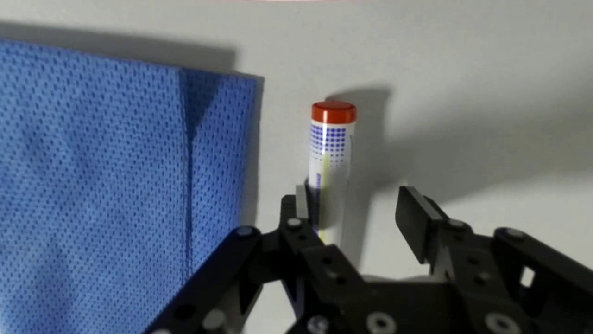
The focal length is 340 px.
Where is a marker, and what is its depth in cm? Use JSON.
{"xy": [332, 112], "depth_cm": 14.7}
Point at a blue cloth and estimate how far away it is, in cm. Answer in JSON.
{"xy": [124, 130], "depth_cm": 15.3}
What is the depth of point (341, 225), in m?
0.175
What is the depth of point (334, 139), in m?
0.151
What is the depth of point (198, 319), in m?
0.080
